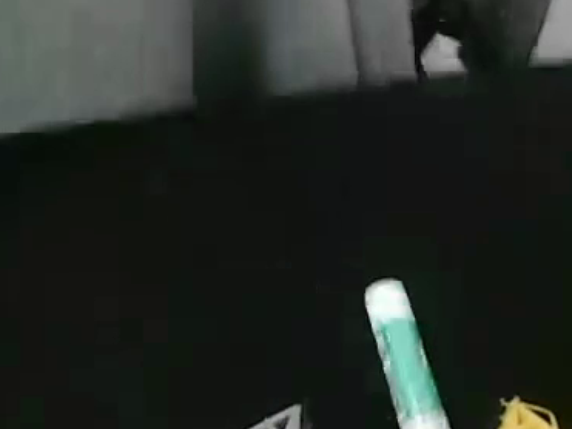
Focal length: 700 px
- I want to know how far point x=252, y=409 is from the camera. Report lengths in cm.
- 30 centimetres
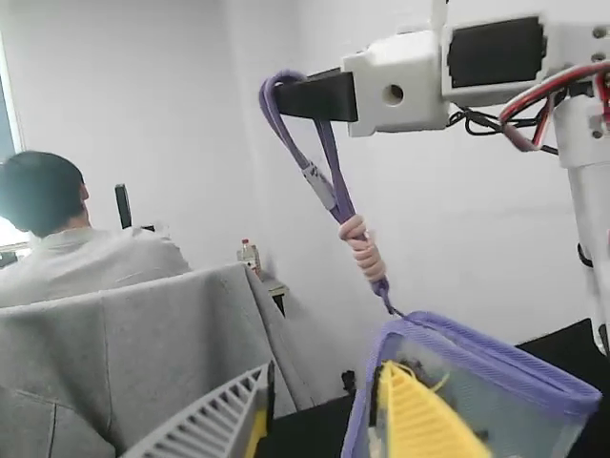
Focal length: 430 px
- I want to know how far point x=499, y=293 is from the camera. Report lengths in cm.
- 125 centimetres
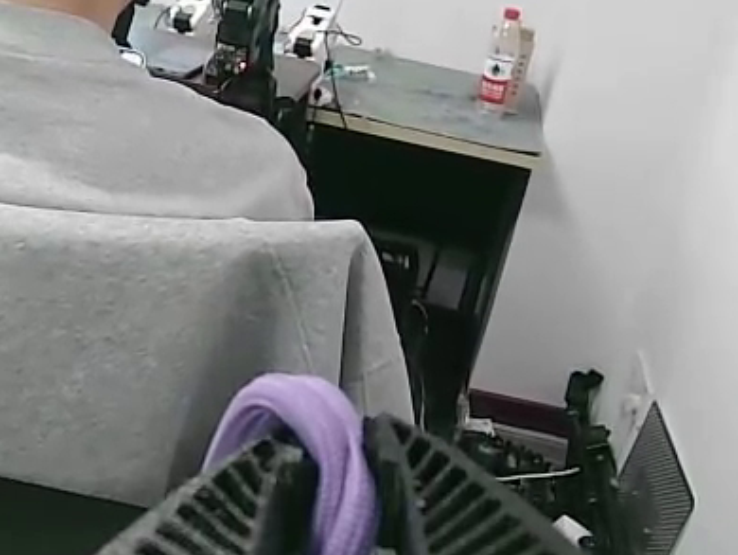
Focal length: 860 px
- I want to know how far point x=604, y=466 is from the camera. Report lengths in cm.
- 204 centimetres
